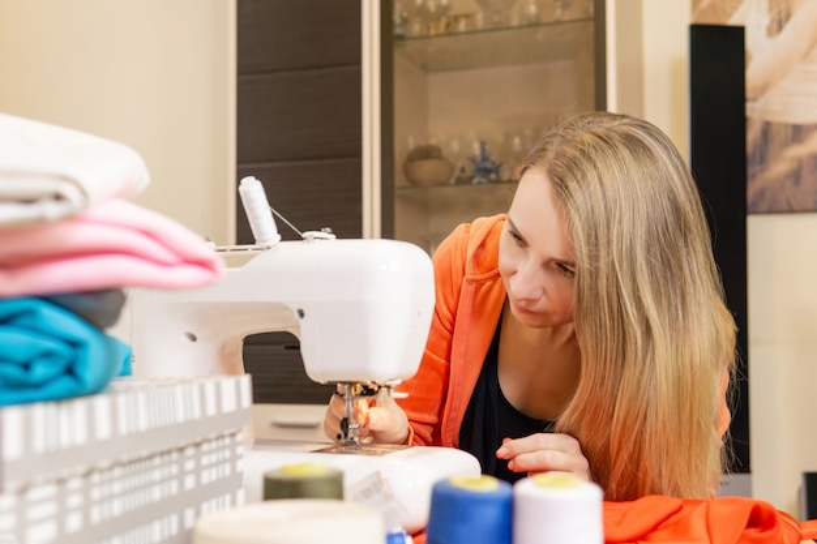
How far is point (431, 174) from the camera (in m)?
2.500
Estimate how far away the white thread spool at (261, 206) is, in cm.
90.3
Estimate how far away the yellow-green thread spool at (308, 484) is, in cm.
52.8
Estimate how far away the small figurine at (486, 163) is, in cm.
249.8
